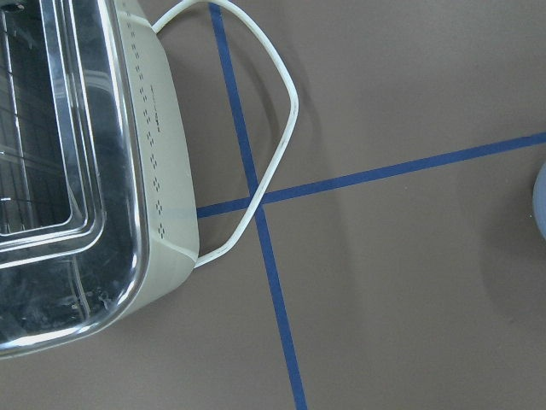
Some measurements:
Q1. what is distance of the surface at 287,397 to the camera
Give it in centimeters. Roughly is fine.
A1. 36 cm

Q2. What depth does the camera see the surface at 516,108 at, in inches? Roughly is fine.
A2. 15 in

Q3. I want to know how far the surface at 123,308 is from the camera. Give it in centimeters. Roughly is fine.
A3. 19 cm

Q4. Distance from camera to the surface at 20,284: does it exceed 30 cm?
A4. nope

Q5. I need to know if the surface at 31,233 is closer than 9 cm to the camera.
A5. nope

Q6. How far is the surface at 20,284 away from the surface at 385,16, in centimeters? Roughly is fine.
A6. 38 cm

